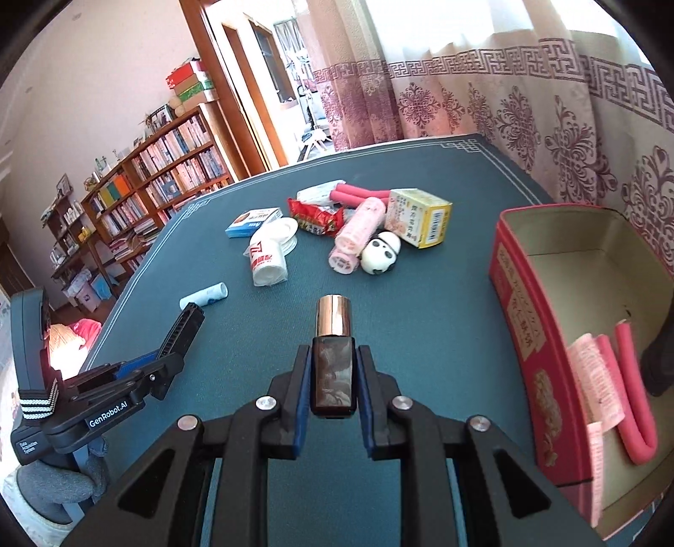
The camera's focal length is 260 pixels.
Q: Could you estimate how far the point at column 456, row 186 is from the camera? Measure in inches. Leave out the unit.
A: 13.2
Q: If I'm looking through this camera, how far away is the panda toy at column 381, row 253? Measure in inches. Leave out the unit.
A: 9.4
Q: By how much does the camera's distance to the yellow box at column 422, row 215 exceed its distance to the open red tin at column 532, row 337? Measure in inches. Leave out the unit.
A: 3.9
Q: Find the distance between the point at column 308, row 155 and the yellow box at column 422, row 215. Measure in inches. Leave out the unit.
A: 139.9
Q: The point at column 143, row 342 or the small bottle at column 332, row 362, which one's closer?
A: small bottle at column 332, row 362
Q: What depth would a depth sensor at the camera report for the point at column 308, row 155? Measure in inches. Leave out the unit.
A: 132.4
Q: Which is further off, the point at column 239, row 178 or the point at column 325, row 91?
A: point at column 239, row 178
